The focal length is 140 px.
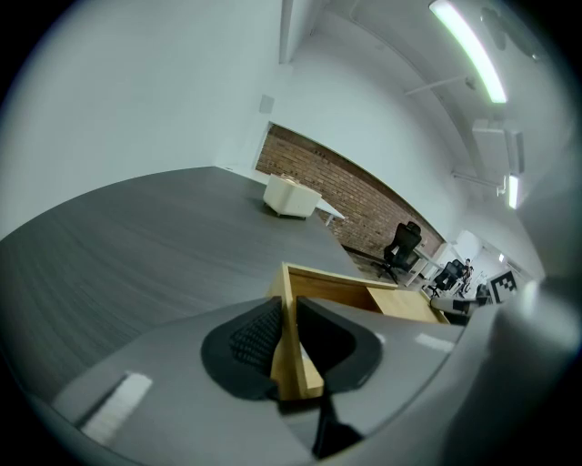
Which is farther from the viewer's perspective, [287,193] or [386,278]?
[386,278]

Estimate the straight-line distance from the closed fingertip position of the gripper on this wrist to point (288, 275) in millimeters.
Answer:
25

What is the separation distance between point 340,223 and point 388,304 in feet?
7.389

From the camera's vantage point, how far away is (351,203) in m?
2.107

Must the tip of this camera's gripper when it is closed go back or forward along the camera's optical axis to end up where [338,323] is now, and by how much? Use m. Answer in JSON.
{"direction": "back", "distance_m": 0.046}

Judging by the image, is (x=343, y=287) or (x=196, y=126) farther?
(x=196, y=126)

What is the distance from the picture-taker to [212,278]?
0.175 m

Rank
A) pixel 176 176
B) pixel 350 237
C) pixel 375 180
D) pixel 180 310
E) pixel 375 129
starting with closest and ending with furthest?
pixel 180 310
pixel 176 176
pixel 375 129
pixel 375 180
pixel 350 237

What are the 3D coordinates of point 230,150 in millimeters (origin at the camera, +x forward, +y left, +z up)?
(1061, 524, 740)

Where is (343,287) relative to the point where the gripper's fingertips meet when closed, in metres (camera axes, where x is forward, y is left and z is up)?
(0.037, -0.054, -0.009)

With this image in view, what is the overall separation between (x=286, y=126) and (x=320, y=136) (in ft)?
1.455

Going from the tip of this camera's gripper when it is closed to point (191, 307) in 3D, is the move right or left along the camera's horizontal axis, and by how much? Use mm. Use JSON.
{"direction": "left", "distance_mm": 121}

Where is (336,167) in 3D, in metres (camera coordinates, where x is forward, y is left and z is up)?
(1.838, -0.682, 0.961)

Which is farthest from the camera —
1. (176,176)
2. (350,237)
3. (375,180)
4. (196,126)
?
(350,237)

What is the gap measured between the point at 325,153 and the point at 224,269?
203.1 centimetres

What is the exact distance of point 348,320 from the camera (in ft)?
0.211

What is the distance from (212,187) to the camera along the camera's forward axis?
0.477m

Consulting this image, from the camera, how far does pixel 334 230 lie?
2.316 m

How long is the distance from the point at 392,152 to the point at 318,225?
83.95 inches

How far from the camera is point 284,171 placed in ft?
5.933

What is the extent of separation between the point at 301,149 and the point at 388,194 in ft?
5.575

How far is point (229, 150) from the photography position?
41.00 inches

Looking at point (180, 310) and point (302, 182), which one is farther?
point (302, 182)

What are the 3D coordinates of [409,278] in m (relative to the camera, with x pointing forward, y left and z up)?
(2.683, -2.995, -1.110)

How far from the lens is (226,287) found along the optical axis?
17.4cm

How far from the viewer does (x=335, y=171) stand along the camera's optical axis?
73.20 inches

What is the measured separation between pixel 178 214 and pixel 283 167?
5.794 feet
